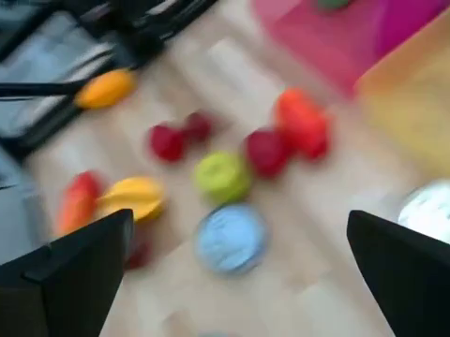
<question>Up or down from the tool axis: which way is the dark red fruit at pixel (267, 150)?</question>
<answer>Down.</answer>
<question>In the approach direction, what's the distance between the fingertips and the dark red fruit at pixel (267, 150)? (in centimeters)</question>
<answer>29.3 cm.</answer>
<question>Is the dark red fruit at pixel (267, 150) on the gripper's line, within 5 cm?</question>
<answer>No.</answer>
